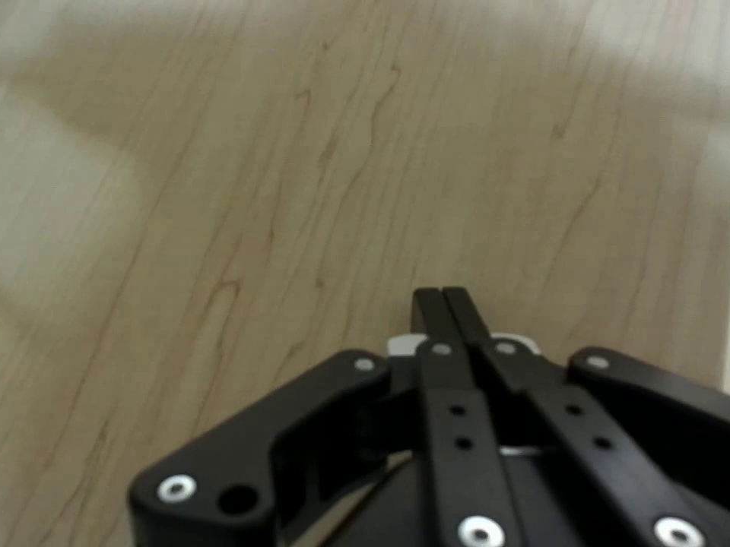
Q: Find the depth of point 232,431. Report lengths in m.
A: 0.098
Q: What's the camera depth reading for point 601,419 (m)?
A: 0.096
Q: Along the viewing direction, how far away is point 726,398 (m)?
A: 0.110
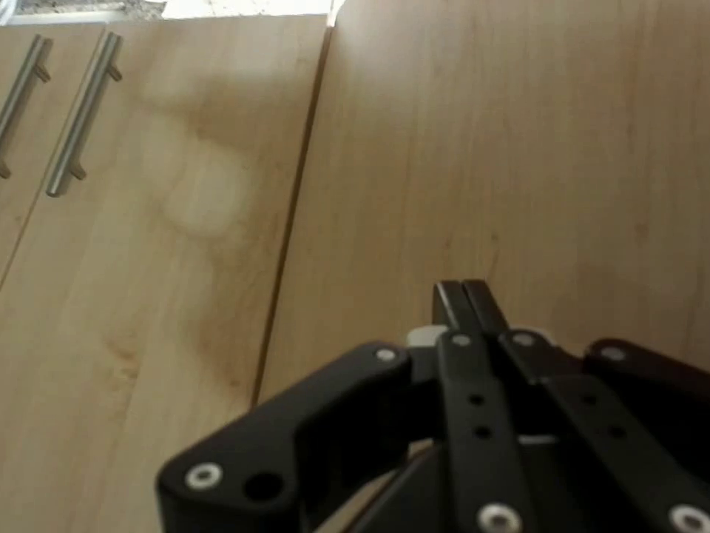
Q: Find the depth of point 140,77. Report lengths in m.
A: 0.606
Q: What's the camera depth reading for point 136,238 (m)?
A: 0.519
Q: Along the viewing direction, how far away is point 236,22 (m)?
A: 0.610
